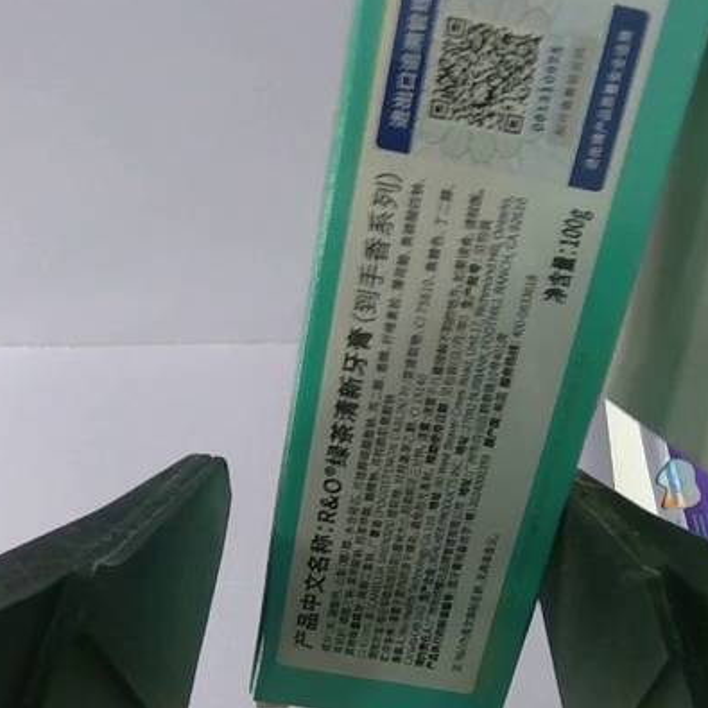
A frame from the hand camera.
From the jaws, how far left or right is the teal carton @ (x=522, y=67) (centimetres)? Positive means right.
2.1
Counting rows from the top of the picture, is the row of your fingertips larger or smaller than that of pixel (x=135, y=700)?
smaller
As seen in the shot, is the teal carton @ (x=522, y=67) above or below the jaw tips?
above
